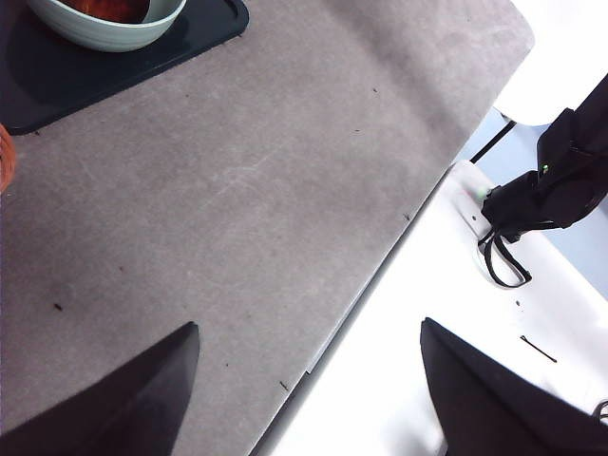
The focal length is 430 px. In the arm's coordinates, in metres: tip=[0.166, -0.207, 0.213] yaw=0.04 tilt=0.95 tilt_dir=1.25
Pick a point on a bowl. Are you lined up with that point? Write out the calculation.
Bowl: at (104, 33)
Going straight down, the gripper lands at: (179, 411)
Offset right in the image ≈ -0.095 m
Offset up in the image ≈ 0.232 m
Image right, in the arm's axes = (cos(yaw), sin(yaw)) = (cos(0.04), sin(0.04)) = (0.999, 0.040)
Image up, in the arm's axes = (-sin(yaw), cos(yaw)) = (-0.040, 0.999)
Move = offset right * image right + offset up * image up = -0.095 * (0.999, 0.040) + 0.232 * (-0.040, 0.999) = (-0.104, 0.228) m
Goal = tip + move = (0.166, -0.207) + (-0.104, 0.228) = (0.062, 0.021) m
Length of the move = sqrt((-0.104)^2 + 0.228^2) = 0.251 m
Lined up (within 0.02 m)? 0.251 >= 0.02, so no
